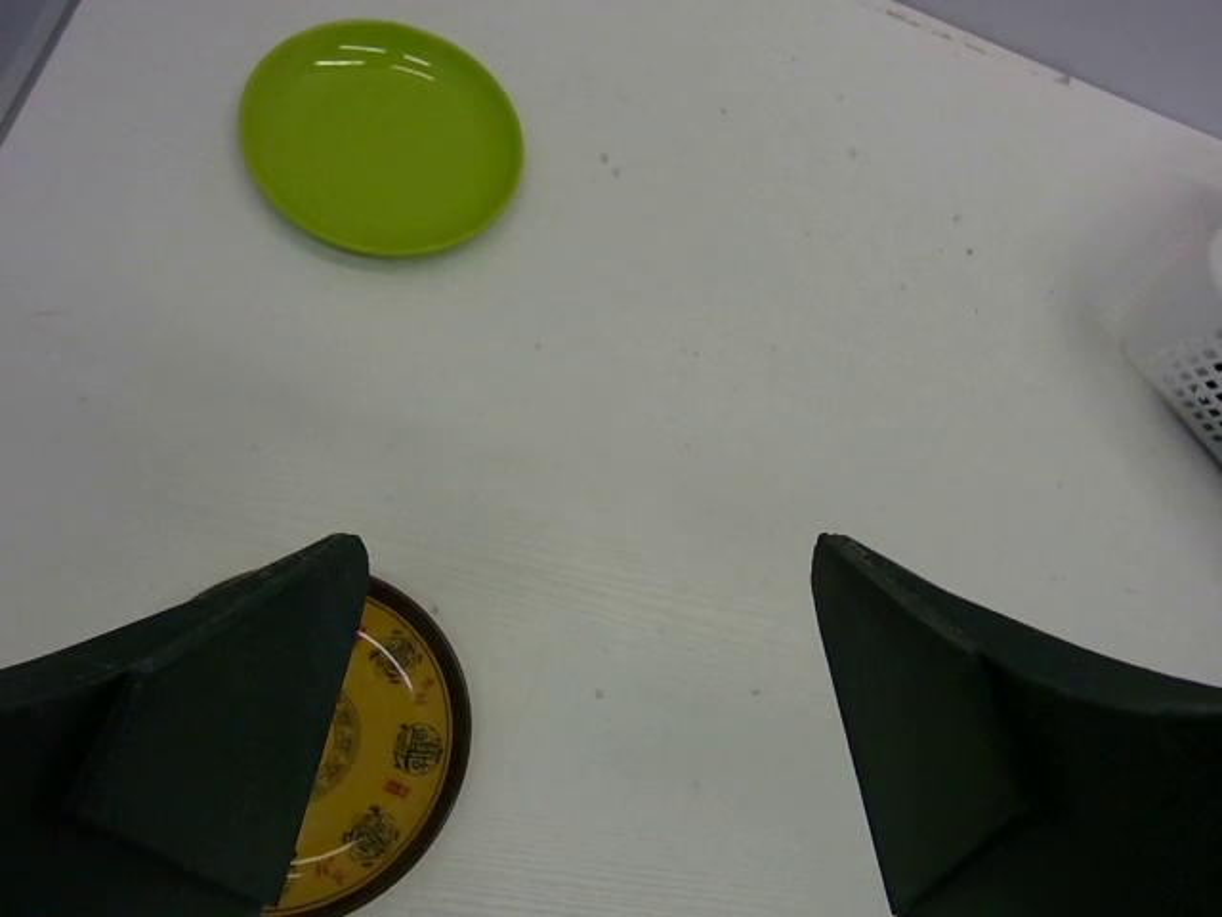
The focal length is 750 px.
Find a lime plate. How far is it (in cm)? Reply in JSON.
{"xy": [384, 134], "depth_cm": 41.4}
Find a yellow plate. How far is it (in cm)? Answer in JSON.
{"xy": [384, 747], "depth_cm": 33.5}
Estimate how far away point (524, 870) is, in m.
0.341
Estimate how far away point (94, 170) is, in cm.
37.4
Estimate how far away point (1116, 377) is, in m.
0.522
